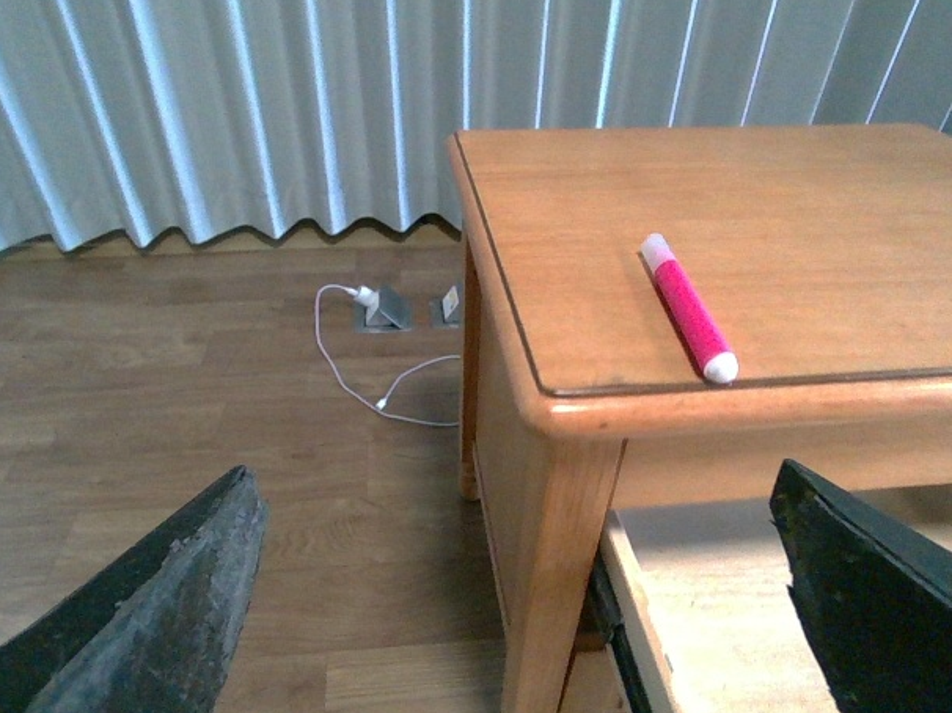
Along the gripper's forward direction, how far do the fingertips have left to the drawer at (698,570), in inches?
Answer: 9.1
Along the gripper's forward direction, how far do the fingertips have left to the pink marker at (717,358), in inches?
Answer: 6.8
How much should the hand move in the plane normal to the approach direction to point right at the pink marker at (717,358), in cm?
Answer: 11.4 to the right, 7.0 down
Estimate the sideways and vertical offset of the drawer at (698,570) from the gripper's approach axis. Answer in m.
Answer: 0.167 to the right, 0.274 down
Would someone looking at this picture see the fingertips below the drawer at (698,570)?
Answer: no
